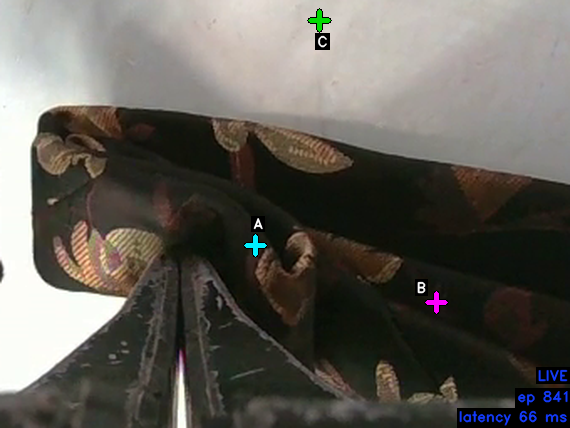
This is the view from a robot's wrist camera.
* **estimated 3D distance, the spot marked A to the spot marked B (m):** 0.03
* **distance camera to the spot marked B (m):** 0.13
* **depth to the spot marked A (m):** 0.13
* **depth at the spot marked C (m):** 0.13
